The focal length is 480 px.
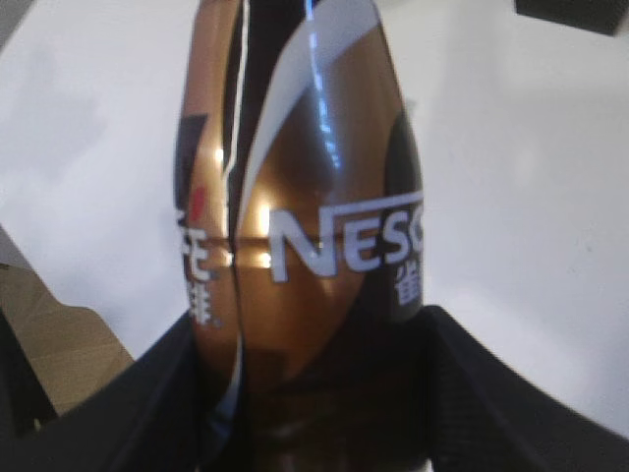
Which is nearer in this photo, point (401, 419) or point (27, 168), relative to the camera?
point (401, 419)

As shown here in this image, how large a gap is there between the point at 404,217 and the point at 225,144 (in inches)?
1.42

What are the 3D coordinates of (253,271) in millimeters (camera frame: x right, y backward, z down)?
(-11, -87, 10)

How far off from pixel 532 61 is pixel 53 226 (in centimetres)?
48.5

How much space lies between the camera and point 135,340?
0.421 meters

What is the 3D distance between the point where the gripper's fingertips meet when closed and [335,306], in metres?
0.035

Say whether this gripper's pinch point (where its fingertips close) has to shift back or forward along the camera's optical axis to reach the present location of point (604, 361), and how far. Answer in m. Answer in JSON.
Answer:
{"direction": "forward", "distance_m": 0.151}

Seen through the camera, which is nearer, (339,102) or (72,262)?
(339,102)

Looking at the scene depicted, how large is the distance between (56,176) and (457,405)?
564 mm

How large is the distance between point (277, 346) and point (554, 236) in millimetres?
265

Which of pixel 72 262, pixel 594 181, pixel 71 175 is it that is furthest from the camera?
pixel 71 175

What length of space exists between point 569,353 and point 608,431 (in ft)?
0.790

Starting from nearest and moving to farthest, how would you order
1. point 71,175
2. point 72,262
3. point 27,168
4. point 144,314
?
1. point 144,314
2. point 72,262
3. point 71,175
4. point 27,168

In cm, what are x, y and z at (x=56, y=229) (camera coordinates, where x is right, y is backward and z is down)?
(-27.7, -51.9, 1.3)

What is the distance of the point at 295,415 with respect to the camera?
0.294 feet

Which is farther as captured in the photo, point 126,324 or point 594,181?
point 126,324

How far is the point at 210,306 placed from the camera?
0.301 feet

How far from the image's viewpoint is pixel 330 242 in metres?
0.086

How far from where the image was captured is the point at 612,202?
0.295 meters

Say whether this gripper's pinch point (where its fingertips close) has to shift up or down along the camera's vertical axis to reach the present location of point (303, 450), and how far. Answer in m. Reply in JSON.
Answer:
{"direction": "down", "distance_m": 0.018}

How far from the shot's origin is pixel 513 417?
0.072m

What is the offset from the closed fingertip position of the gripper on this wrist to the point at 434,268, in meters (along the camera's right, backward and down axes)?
(0.082, -0.207, 0.010)

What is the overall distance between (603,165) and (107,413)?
0.318m

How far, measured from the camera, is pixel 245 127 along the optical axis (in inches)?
3.33

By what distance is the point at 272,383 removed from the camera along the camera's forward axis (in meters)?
0.089

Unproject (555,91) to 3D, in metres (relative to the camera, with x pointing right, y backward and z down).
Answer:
(0.162, -0.329, -0.085)

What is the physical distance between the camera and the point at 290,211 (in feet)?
0.279
